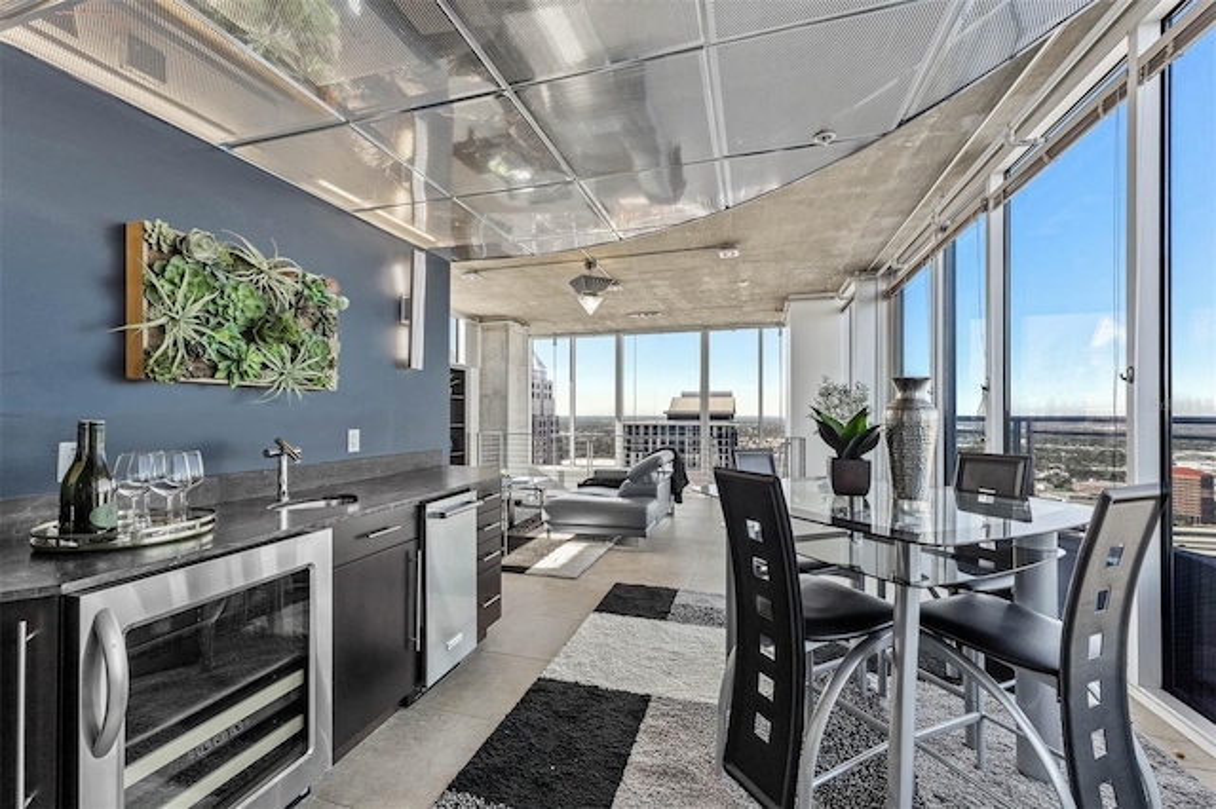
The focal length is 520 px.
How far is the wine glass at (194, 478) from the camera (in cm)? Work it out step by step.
Edges: (186, 450), (187, 515)
Physical size ≈ 20.2 cm
Apparent size = sqrt((187 - 186)^2 + (515 - 450)^2) = 65 px
Depth = focal length * physical size / apparent size = 520 * 20.2 / 65 = 161.6 cm
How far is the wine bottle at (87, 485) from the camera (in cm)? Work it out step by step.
Edges: (88, 420), (87, 536)
Physical size ≈ 31.0 cm
Apparent size = sqrt((88 - 87)^2 + (536 - 420)^2) = 116 px
Depth = focal length * physical size / apparent size = 520 * 31.0 / 116 = 139.0 cm
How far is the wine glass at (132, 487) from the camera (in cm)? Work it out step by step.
Edges: (130, 452), (137, 532)
Physical size ≈ 23.3 cm
Apparent size = sqrt((137 - 130)^2 + (532 - 452)^2) = 80 px
Depth = focal length * physical size / apparent size = 520 * 23.3 / 80 = 151.4 cm
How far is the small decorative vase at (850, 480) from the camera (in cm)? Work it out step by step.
Edges: (829, 477), (871, 477)
Physical size ≈ 16.6 cm
Apparent size = 871 - 829 = 42 px
Depth = focal length * physical size / apparent size = 520 * 16.6 / 42 = 205.5 cm
